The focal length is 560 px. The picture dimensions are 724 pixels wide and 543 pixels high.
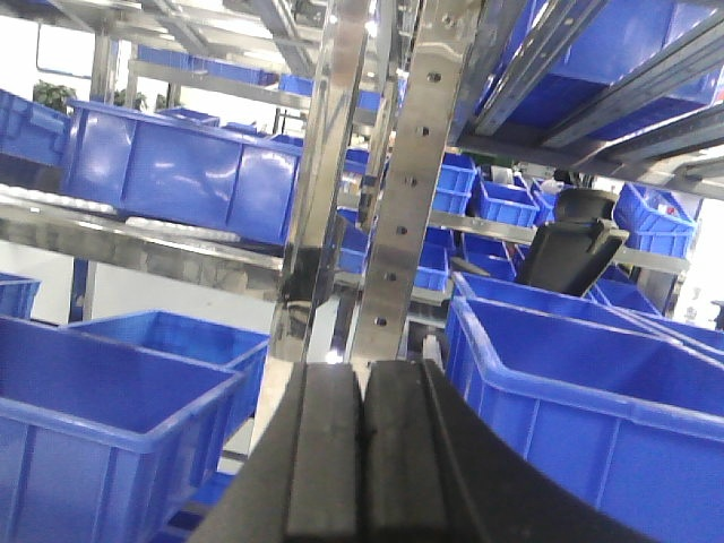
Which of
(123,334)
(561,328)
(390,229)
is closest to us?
(390,229)

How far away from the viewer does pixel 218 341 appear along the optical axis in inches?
54.32

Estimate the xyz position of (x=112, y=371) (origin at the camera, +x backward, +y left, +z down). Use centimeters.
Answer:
(-95.4, 41.7, 19.7)

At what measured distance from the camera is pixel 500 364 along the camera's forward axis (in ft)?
1.606

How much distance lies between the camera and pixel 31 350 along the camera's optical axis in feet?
3.186

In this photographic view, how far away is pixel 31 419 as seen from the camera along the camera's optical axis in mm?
620

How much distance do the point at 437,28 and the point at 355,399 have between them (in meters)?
0.490

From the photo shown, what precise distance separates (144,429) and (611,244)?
1976 millimetres

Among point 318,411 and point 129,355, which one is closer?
point 318,411

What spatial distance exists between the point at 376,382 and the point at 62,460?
654 mm

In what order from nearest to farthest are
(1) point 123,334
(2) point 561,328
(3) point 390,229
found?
(3) point 390,229 < (2) point 561,328 < (1) point 123,334

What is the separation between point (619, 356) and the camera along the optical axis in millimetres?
878

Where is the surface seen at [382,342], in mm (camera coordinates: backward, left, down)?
(-589, -25, 92)

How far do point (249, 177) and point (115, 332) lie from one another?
20.24 inches

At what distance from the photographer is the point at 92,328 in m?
1.117

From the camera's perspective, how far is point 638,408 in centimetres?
45.2

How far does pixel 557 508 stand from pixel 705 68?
687mm

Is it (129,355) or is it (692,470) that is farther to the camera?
(129,355)

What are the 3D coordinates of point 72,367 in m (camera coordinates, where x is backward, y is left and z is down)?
(-0.961, 0.487, 0.190)

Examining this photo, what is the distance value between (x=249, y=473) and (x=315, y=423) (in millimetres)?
14

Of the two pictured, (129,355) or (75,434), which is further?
(129,355)

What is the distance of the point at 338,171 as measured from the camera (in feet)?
1.775

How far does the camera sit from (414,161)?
1.805 feet
